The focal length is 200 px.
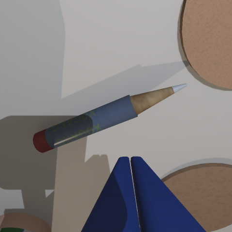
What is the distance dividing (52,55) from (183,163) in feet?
0.426

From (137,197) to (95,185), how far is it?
11.3cm

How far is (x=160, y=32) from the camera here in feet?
0.364

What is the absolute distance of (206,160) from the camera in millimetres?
164

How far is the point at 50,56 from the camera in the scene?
0.114 meters

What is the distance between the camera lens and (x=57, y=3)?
101 mm

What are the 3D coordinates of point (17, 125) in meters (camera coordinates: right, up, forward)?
(-0.072, -0.007, 0.139)

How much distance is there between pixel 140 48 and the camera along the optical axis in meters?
0.115

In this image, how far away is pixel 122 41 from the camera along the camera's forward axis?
112 millimetres

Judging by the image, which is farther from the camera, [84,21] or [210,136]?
[210,136]

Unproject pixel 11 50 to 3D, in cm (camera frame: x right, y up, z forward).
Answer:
(-6.1, 3.9, 11.1)

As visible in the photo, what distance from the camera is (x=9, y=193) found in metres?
0.177

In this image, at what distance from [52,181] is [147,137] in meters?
0.093

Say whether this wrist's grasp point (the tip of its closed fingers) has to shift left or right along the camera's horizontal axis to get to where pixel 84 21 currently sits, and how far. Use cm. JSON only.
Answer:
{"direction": "left", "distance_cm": 2.4}

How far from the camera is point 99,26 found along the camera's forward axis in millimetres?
108

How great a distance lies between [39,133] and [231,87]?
5.08 inches

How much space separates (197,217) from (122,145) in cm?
11.8

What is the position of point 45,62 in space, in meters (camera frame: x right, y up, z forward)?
(-0.043, 0.033, 0.116)

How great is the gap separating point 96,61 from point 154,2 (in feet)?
0.144

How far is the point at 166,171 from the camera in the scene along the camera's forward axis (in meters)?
0.170

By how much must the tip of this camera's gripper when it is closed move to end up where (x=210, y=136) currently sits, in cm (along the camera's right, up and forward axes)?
(6.5, 0.5, 6.0)
